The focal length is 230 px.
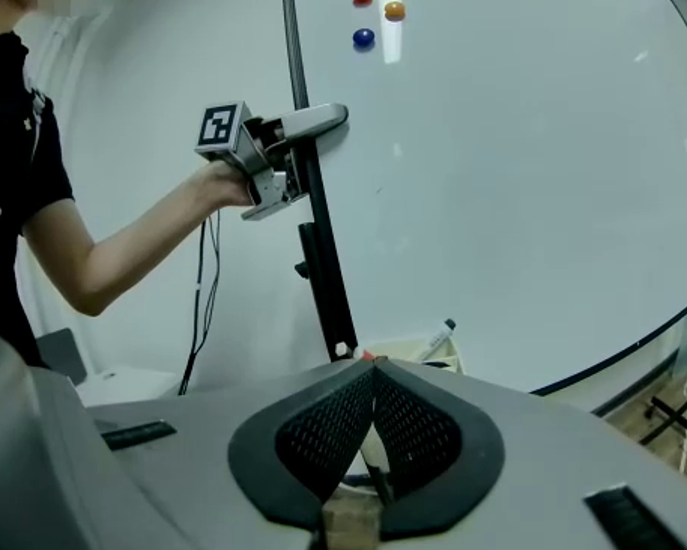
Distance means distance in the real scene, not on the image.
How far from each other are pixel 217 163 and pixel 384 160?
8.19 inches

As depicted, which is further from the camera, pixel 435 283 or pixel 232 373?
pixel 232 373

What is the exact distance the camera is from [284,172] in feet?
0.874

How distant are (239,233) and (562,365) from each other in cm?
84.3

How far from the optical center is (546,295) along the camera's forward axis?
235mm

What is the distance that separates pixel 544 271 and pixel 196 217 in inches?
18.12

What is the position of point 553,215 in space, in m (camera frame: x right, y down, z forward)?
(0.270, -0.069, 0.212)

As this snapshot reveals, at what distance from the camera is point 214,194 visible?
26.3cm

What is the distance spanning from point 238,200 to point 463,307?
0.317 m

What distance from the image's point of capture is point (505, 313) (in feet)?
0.820

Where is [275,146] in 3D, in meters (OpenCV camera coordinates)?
(-0.087, -0.153, 0.249)

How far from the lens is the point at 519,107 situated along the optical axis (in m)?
0.191

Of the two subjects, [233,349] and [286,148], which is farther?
[233,349]

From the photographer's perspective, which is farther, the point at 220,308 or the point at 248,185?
the point at 220,308

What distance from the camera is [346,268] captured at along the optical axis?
277mm

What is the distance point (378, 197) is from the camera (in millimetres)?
252

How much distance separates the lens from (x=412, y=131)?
0.227 m

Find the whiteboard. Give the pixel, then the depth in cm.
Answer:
[526,146], 20.1 cm
